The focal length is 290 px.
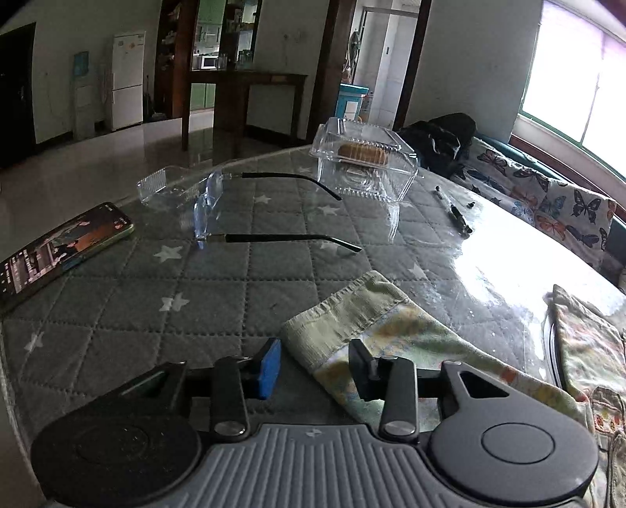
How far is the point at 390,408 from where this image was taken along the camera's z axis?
70 mm

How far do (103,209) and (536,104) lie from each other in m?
2.976

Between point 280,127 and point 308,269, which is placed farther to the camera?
point 280,127

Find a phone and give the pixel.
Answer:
(59, 250)

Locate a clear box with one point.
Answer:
(368, 164)

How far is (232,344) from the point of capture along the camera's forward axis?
175mm

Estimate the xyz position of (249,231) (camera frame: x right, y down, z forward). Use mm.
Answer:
(-62, -41, 271)

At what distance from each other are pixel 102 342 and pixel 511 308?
0.354 m

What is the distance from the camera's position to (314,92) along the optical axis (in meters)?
2.178

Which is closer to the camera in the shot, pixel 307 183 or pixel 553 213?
pixel 307 183

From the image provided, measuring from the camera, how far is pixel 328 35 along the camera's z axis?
5.960 ft

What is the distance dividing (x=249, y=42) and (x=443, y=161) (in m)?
2.553

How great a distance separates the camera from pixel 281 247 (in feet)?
0.852

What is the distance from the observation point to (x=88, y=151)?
2345mm

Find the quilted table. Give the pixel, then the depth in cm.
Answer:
(219, 301), 20.0 cm

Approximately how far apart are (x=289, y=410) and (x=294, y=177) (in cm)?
31.7

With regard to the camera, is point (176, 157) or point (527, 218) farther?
point (176, 157)

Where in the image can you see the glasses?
[201, 217]

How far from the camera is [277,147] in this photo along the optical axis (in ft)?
8.380

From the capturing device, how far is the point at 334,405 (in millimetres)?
154

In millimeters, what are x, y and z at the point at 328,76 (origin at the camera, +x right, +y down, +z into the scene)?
(111, -1710, 2085)
